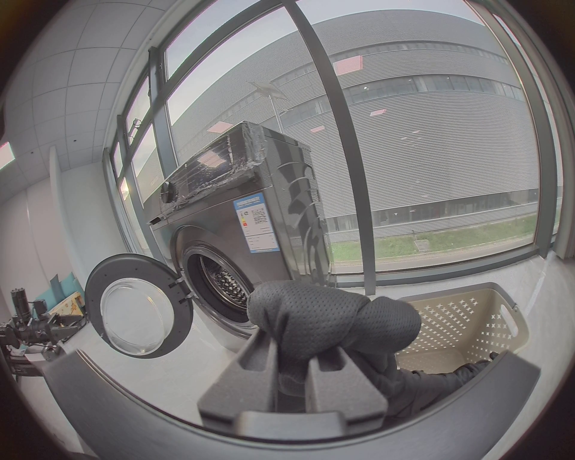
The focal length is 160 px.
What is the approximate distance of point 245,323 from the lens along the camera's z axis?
462 millimetres

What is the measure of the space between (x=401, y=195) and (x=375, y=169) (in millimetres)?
196

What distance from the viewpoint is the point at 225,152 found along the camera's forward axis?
246mm

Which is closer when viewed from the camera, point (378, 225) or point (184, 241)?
point (184, 241)

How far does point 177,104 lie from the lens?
1046 millimetres

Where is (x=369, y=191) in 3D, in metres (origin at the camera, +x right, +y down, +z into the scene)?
(0.436, -0.203, 0.760)

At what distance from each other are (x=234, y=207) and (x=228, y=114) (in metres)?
1.016

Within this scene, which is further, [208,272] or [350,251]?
[350,251]

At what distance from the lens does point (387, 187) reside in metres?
0.713

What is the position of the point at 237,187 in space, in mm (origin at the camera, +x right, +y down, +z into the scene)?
(-90, -74, 265)

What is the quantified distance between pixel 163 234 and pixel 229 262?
12.82 inches

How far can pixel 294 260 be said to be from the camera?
30.9cm

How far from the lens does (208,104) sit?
3.014ft

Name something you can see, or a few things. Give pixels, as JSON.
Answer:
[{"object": "bunched cloth", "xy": [322, 317]}, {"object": "basket", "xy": [466, 324]}]

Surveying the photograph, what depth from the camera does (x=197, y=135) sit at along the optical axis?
1059 millimetres

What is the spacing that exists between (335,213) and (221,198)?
0.695 m

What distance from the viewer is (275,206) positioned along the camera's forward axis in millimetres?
271

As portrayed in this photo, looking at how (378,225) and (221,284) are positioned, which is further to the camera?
(378,225)
